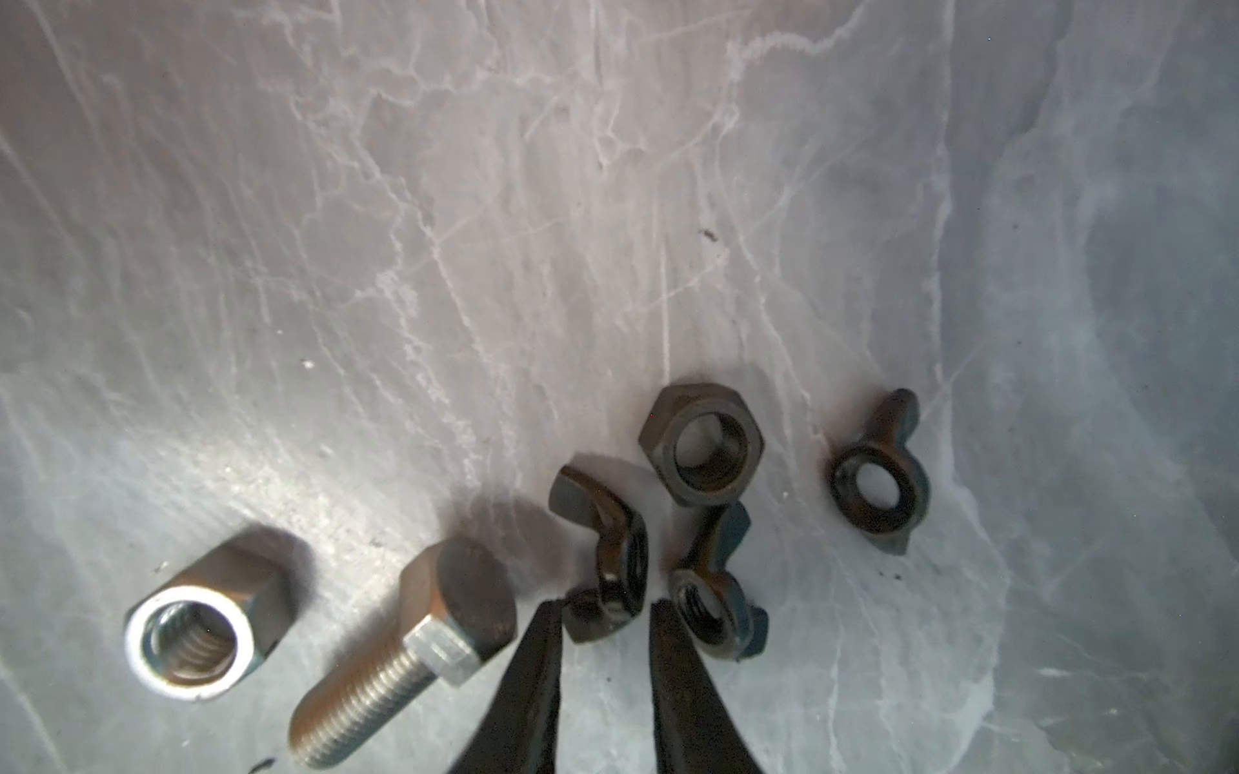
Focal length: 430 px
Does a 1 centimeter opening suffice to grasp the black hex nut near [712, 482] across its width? no
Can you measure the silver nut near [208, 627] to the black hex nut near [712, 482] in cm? Roughly 10.9 centimeters.
